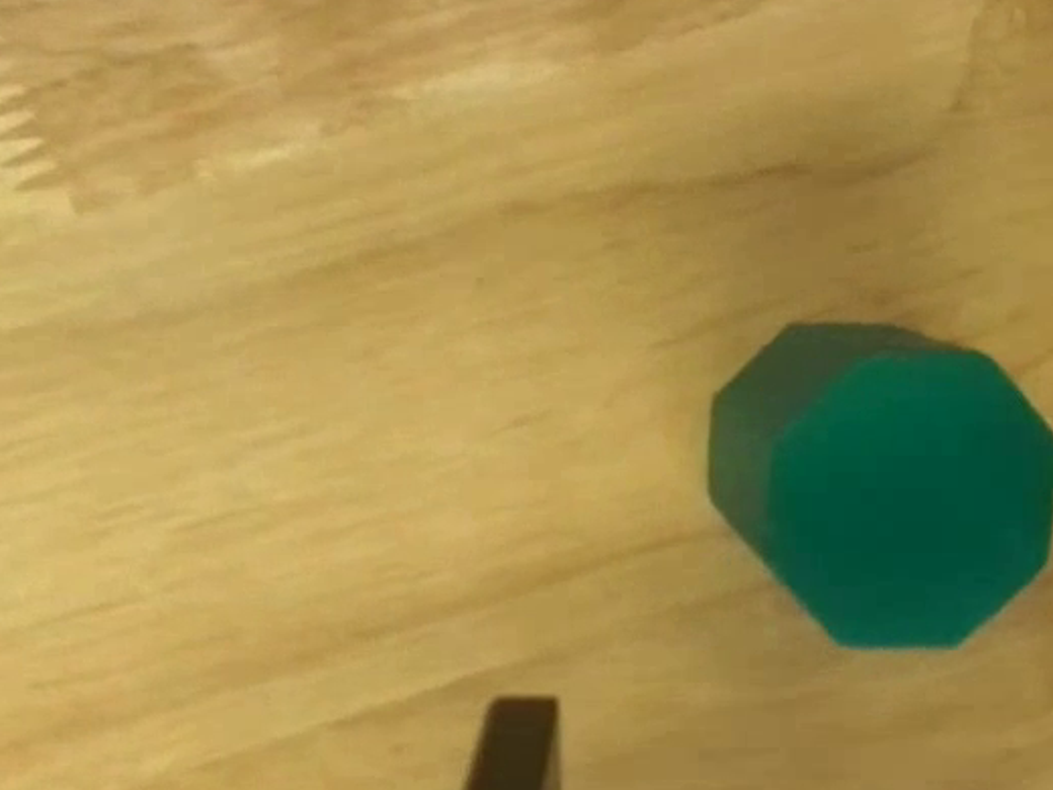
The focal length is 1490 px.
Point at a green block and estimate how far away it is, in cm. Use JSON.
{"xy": [885, 450], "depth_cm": 17.8}
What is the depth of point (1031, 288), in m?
0.22
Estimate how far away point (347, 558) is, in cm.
21.3
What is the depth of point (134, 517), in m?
0.21
